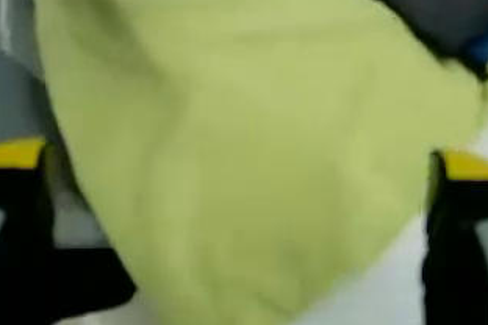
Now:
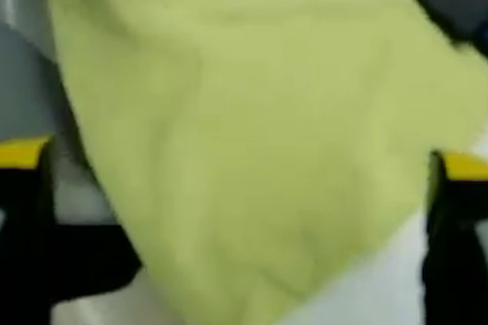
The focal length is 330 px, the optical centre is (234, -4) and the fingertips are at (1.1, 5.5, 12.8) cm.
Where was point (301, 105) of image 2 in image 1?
[285, 127]
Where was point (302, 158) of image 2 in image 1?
[287, 180]
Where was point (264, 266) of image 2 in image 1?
[255, 288]
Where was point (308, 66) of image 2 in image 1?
[292, 89]
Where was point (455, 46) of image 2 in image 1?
[441, 62]
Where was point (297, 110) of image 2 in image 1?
[282, 132]
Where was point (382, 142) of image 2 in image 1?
[367, 162]
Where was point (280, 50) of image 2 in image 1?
[264, 73]
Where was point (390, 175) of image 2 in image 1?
[374, 194]
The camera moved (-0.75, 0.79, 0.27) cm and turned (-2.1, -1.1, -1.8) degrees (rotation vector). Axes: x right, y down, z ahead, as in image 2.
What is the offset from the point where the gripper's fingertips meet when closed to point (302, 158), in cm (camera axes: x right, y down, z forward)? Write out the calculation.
In image 1: (287, 180)
Lens distortion: too large to triangulate
Depth ≈ 15.4 cm
Right of the camera ≈ 3.5 cm
Down from the camera ≈ 8.4 cm
Offset = (right, down, depth) - fingertips = (3.5, 8.4, 15.4) - (1.1, 5.5, 12.8) = (2.4, 2.9, 2.6) cm
Between the fingers? no
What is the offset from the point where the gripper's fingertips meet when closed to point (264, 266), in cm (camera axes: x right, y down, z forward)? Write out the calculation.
In image 1: (255, 288)
Lens distortion: too large to triangulate
Depth ≈ 11.7 cm
Right of the camera ≈ 1.4 cm
Down from the camera ≈ 12.8 cm
Offset = (right, down, depth) - fingertips = (1.4, 12.8, 11.7) - (1.1, 5.5, 12.8) = (0.3, 7.3, -1.1) cm
Between the fingers? no
